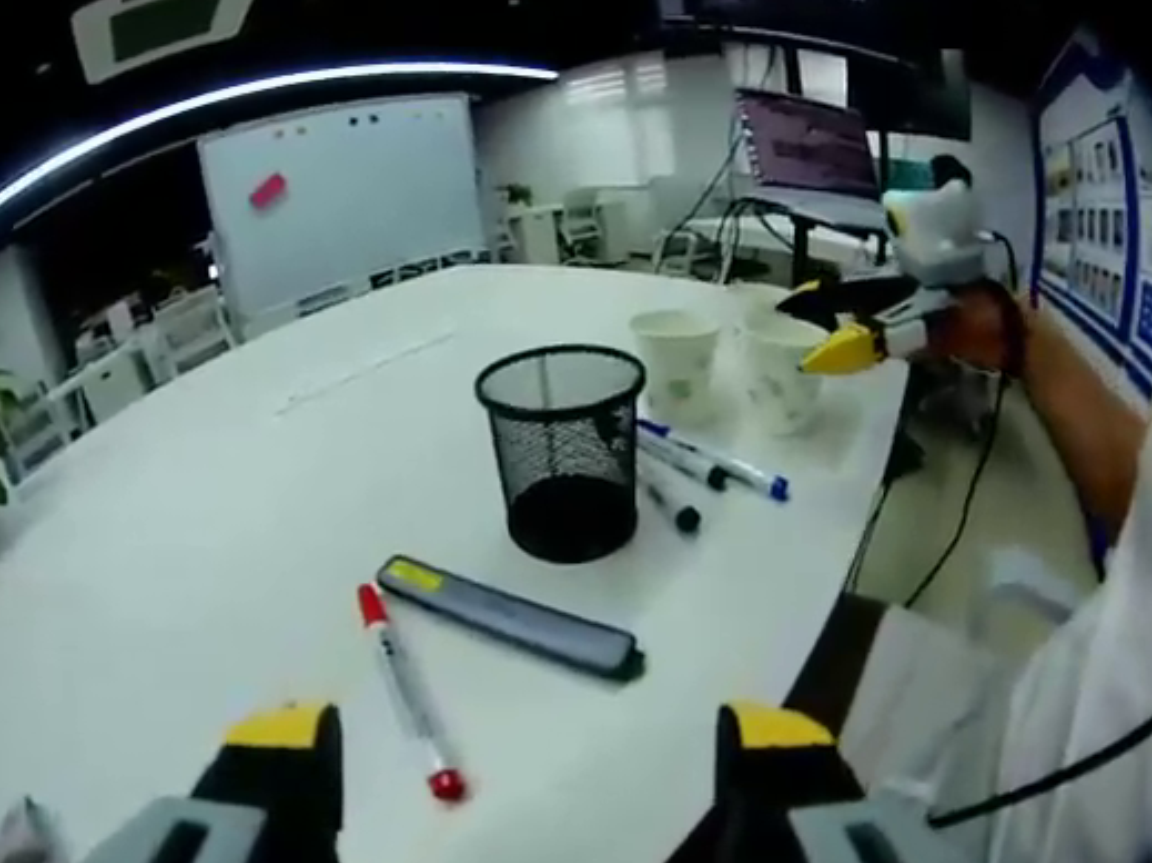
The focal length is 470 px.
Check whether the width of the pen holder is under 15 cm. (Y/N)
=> Y
